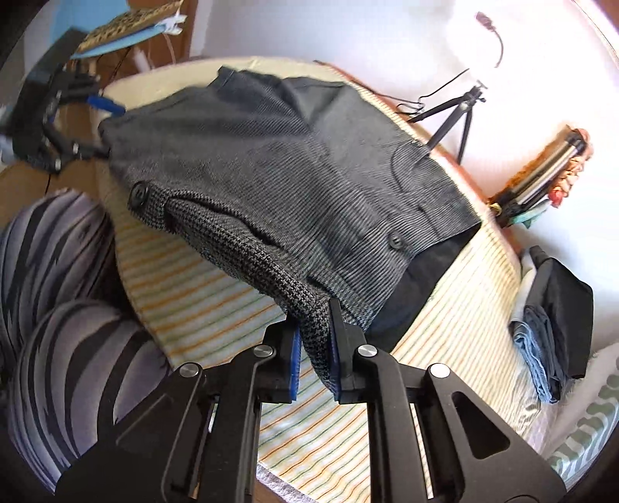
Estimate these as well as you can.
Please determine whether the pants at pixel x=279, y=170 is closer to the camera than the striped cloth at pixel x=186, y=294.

No.

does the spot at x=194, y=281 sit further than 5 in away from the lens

Yes.

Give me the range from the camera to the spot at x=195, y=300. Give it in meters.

0.155 m.

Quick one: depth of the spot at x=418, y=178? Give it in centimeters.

That's 30.1 cm.

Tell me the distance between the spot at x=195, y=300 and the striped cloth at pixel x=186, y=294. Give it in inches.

Just about 0.3 in.

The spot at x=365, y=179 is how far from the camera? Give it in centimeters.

Approximately 24.8 cm.

